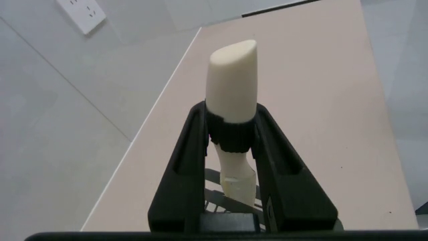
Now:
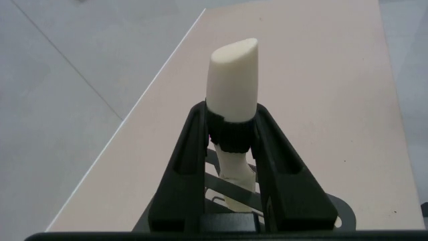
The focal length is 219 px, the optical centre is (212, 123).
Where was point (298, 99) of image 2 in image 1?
[294, 110]
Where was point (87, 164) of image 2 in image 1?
[101, 185]
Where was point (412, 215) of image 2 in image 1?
[406, 214]
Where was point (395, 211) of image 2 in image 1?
[390, 212]
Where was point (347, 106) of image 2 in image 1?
[340, 113]
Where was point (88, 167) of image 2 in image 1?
[102, 188]
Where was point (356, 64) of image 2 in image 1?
[347, 72]
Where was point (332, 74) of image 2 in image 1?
[324, 83]
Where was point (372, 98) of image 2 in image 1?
[363, 105]
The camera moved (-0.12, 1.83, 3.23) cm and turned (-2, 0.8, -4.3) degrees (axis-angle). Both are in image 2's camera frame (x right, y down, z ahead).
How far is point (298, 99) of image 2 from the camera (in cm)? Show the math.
In image 1: (294, 110)
Lens distortion: small
Without the rotation = (294, 110) rotated by (2, -0.8, 4.3) degrees = (292, 108)
Shift in y = 108 - 99 = 9 px, too small to triangulate
Estimated depth ≈ 49.2 cm
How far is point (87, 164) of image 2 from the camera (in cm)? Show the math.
In image 1: (101, 185)
Lens distortion: small
Without the rotation = (101, 185) rotated by (2, -0.8, 4.3) degrees = (94, 169)
Shift in x = 94 - 87 = 7 px, too small to triangulate
Estimated depth ≈ 52.2 cm
